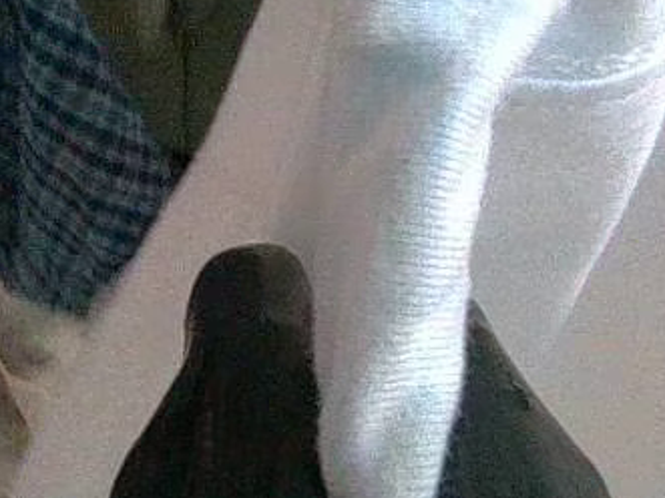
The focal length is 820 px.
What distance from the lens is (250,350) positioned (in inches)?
2.62

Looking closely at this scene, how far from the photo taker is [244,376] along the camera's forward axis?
6.4 cm

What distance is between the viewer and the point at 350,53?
6.4 cm

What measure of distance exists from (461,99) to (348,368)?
0.84 inches

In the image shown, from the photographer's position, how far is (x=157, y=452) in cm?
6.4

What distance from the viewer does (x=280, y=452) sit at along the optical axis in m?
0.06

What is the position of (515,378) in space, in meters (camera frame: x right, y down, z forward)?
(0.015, 0.010, 0.067)

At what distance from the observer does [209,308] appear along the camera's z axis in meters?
0.07

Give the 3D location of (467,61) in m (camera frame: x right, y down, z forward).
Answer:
(0.010, -0.014, 0.060)

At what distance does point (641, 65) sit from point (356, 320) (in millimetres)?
42

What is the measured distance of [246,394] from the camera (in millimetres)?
63

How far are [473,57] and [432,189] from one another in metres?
0.01

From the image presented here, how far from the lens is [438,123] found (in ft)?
0.20

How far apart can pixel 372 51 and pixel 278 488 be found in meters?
0.03

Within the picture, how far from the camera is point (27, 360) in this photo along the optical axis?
88.6cm

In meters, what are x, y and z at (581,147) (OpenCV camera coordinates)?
(0.026, -0.011, 0.088)
